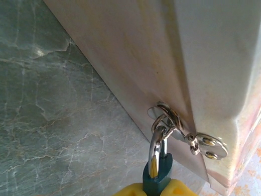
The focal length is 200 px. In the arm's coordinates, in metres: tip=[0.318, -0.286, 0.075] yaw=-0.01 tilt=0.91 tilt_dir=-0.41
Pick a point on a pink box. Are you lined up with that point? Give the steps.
Pink box: at (218, 60)
Going straight down, the gripper lands at: (76, 133)
Error right in the image ≈ 0.012 m
Error up in the image ≈ 0.067 m
Image right, in the arm's axes = (cos(yaw), sin(yaw)) = (cos(-0.01), sin(-0.01)) = (1.000, -0.010)
Image up, in the arm's axes = (-sin(yaw), cos(yaw)) = (0.010, 1.000)
Move = error right × image right + error up × image up = 0.012 × (1.000, -0.010) + 0.067 × (0.010, 1.000) = (0.013, 0.067) m
New position = tip + move = (0.318, -0.286) + (0.013, 0.067) = (0.331, -0.219) m
Distance to move = √(0.013² + 0.067²) = 0.068 m
Lined up (within 0.02 m)? 0.068 ≥ 0.02, so no
